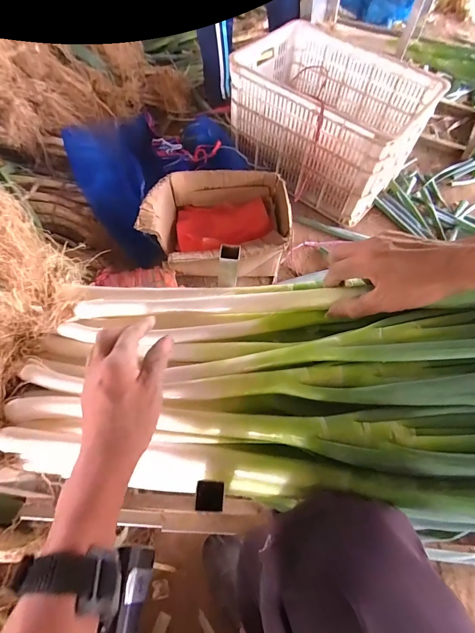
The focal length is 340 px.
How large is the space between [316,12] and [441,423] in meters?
1.872

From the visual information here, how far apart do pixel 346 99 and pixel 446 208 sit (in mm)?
540

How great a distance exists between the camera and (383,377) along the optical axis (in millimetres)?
342

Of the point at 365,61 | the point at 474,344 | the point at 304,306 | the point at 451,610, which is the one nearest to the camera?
the point at 451,610

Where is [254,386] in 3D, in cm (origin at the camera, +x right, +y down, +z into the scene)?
(1.9, 7.4, 36.1)

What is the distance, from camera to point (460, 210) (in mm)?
1256

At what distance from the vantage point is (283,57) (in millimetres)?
1194

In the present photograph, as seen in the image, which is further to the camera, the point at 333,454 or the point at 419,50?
the point at 419,50

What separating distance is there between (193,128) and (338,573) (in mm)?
1362

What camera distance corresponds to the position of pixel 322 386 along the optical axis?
0.350 meters

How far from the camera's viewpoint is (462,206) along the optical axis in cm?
126.5

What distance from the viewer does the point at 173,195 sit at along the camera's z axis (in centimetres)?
97.4

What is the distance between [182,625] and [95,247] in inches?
35.15

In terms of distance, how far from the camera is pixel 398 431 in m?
0.319

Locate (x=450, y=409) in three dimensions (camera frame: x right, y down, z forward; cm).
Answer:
(20.0, 8.7, 31.9)

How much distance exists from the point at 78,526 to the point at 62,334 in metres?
0.273

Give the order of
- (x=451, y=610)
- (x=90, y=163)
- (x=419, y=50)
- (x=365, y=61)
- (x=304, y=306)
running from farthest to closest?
(x=419, y=50)
(x=365, y=61)
(x=90, y=163)
(x=304, y=306)
(x=451, y=610)

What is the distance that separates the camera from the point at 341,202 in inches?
42.82

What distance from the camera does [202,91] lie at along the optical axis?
4.991 feet

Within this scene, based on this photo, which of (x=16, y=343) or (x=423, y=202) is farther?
(x=423, y=202)

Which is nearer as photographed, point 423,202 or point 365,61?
point 365,61

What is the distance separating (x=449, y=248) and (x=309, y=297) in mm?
155

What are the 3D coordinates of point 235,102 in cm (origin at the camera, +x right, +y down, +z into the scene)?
(-0.8, -68.6, 108.8)
